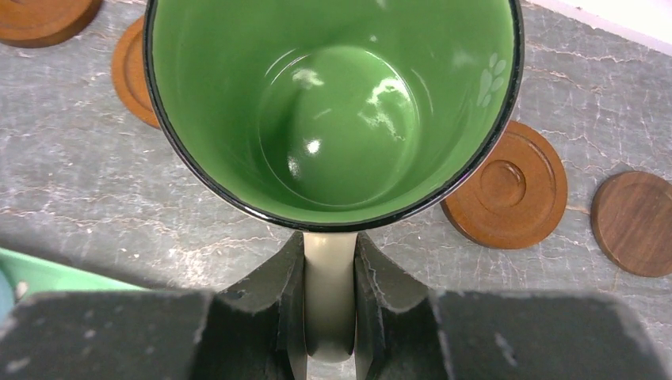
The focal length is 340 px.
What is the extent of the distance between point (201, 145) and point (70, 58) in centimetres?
26.8

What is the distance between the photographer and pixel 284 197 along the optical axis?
13.5 cm

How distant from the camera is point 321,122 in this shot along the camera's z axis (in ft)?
0.508

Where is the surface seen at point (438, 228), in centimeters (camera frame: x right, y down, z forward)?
(8.5, 3.0, 27.9)

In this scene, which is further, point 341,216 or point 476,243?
point 476,243

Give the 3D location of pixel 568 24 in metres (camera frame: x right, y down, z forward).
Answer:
(0.224, -0.160, 0.325)

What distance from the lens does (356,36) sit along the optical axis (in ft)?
0.484

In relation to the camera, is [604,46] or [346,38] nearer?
[346,38]

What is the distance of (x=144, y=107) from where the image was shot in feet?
0.871

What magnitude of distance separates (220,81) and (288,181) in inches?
1.97

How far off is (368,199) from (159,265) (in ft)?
0.618

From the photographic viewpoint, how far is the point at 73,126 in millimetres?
269

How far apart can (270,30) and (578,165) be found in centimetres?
29.5

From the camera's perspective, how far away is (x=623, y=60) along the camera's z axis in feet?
1.058

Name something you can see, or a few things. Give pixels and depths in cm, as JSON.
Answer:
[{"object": "wooden coaster", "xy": [507, 186], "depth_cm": 28.4}, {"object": "green mug", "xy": [341, 110], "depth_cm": 15.6}]

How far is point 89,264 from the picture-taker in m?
0.252

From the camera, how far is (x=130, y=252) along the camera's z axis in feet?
0.840

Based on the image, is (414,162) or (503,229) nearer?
(414,162)
